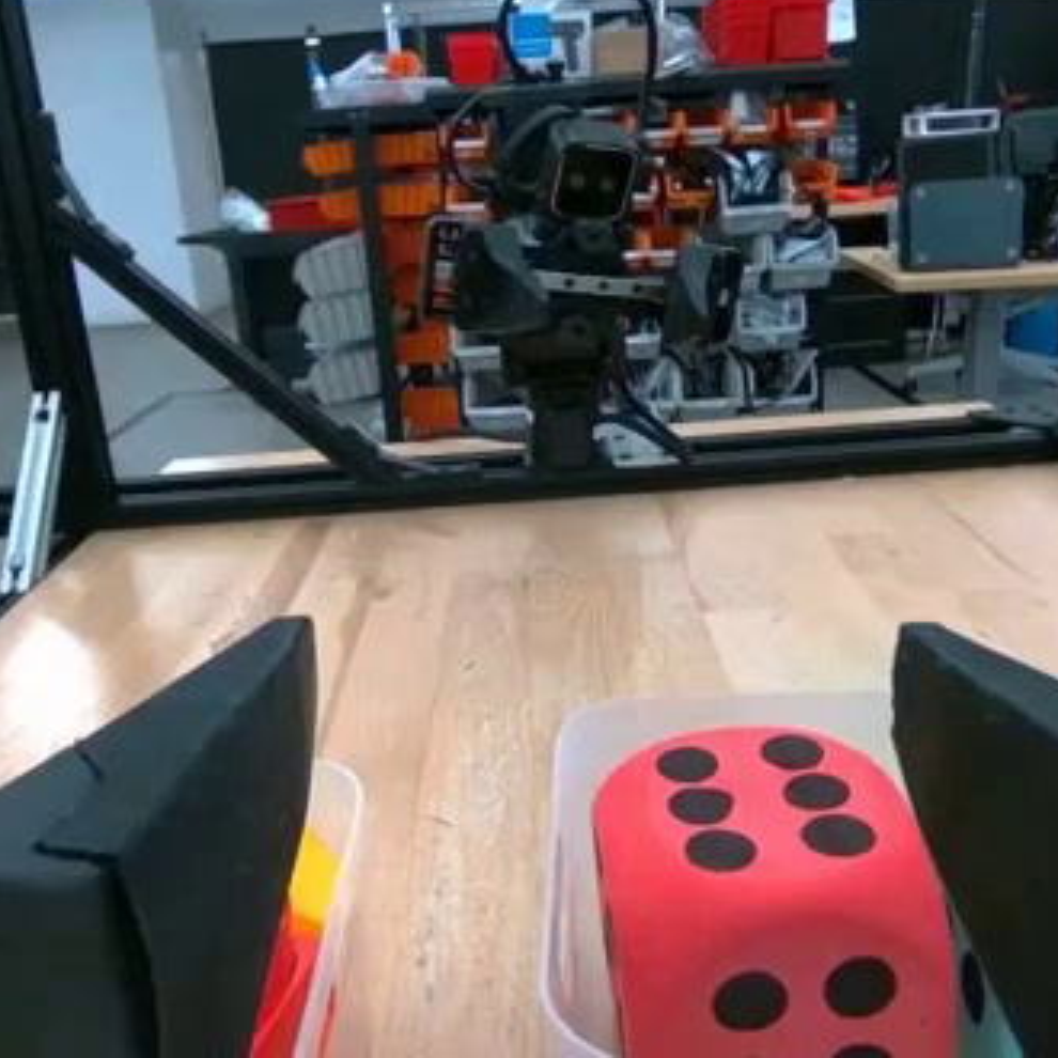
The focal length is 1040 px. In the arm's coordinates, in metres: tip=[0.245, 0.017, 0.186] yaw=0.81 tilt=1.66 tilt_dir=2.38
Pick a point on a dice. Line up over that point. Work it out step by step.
Dice: at (767, 880)
Spot straight below the gripper: below the picture
Error right in the picture: about 0.038 m
Error up in the picture: about 0.102 m
Picture right, in the arm's axes = (cos(yaw), sin(yaw)) = (cos(0.81), sin(0.81)) = (0.689, 0.724)
Picture up, in the arm's axes = (-sin(yaw), cos(yaw)) = (-0.724, 0.689)
Move = error right * picture right + error up * picture up = 0.038 * (0.689, 0.724) + 0.102 * (-0.724, 0.689) = (-0.048, 0.098) m
New position = tip + move = (0.245, 0.017) + (-0.048, 0.098) = (0.197, 0.115) m
Distance to move = sqrt((-0.048)^2 + 0.098^2) = 0.109 m
Lined up before moving (within 0.02 m)? 0.109 >= 0.02, so no
